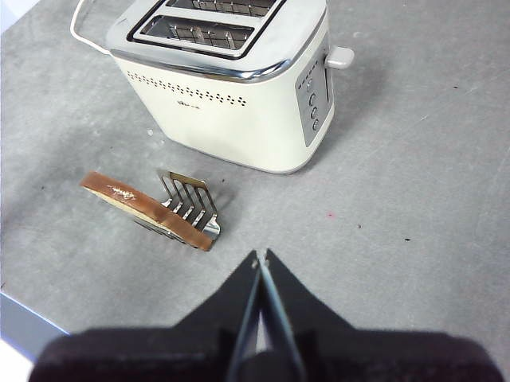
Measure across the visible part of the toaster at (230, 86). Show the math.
True span ~ 24.6 cm
Endpoints: (132, 86), (332, 86)
Span in pixels = 332 - 132 = 200 px
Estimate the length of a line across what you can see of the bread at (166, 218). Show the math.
True span ~ 16.3 cm
Endpoints: (84, 176), (211, 242)
Span in pixels = sqrt((211 - 84)**2 + (242 - 176)**2) = 143 px
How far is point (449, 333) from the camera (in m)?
0.347
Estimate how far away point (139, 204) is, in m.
0.335
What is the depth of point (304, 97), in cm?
38.4
